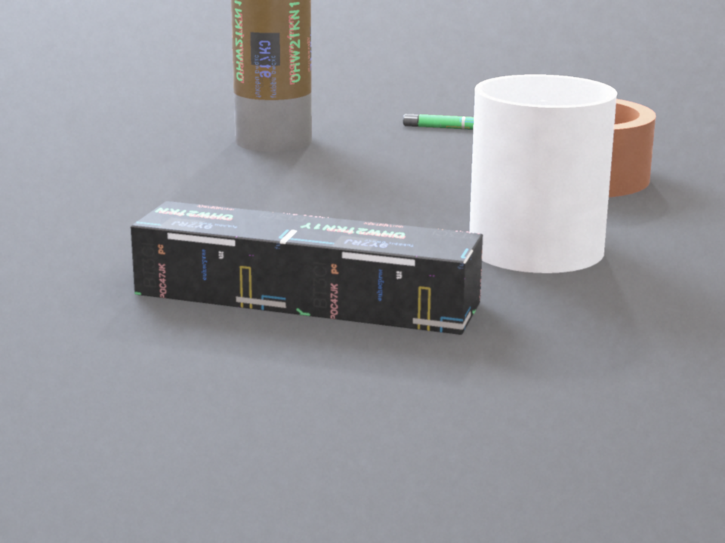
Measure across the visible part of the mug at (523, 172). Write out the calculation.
Real size ≈ 7.9 cm
Endpoints: (472, 171), (609, 176)
Apparent size = sqrt((609 - 472)^2 + (176 - 171)^2) = 137 px
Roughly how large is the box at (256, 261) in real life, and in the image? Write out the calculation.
Real size ≈ 19.0 cm
Endpoints: (131, 249), (480, 285)
Apparent size = sqrt((480 - 131)^2 + (285 - 249)^2) = 351 px
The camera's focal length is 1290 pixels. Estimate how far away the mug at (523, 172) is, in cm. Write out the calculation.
Distance = focal length * real size / apparent size = 1290 * 7.9 / 137 = 74.4 cm
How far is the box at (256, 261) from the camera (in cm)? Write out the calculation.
Distance = focal length * real size / apparent size = 1290 * 19.0 / 351 = 69.8 cm
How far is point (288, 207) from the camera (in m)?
0.860
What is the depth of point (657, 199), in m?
0.882
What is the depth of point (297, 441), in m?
0.560
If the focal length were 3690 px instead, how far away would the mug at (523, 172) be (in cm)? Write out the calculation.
Distance = focal length * real size / apparent size = 3690 * 7.9 / 137 = 212.8 cm
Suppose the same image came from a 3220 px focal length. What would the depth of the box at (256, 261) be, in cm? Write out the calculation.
Distance = focal length * real size / apparent size = 3220 * 19.0 / 351 = 174.3 cm
